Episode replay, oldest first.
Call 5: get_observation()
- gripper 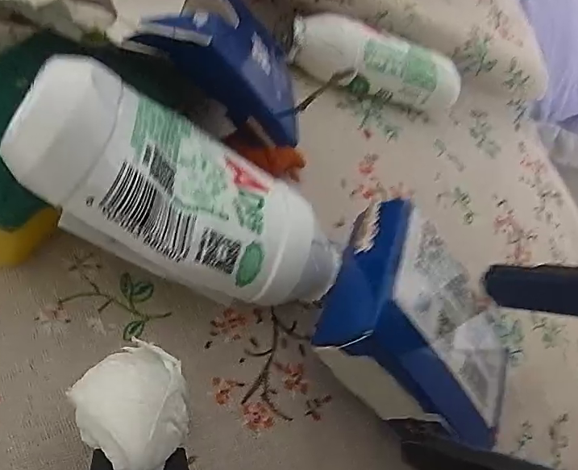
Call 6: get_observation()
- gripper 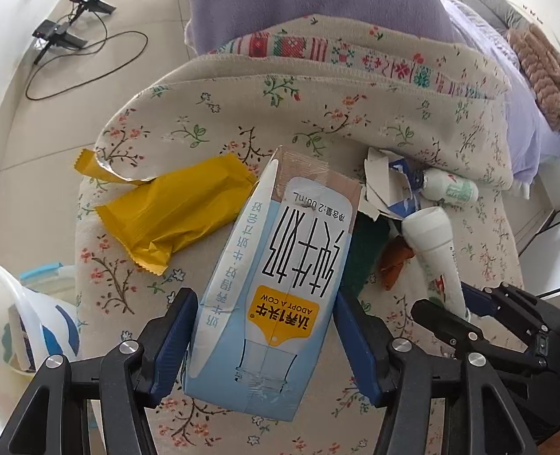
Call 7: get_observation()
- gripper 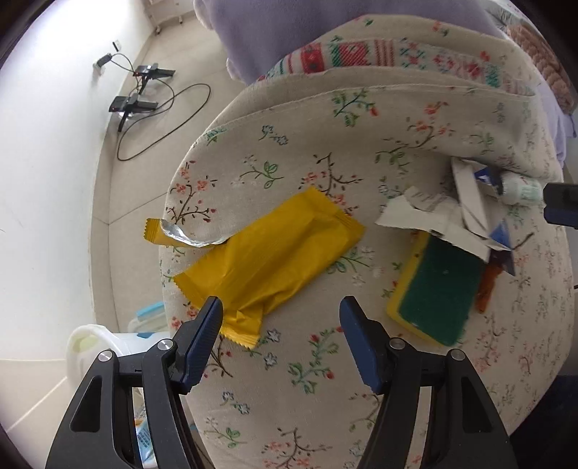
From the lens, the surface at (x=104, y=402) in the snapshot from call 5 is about 10 cm away.
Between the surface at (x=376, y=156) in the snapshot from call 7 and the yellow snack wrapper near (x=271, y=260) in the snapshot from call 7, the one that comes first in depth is the yellow snack wrapper near (x=271, y=260) in the snapshot from call 7.
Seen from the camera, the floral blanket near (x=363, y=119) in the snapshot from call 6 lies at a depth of 22 cm.
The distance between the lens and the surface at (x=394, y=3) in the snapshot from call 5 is 26 cm.
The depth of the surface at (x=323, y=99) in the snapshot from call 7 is 12 cm.
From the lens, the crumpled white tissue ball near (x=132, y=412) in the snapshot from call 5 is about 10 cm away.
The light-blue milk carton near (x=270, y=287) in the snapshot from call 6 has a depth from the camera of 10 cm.
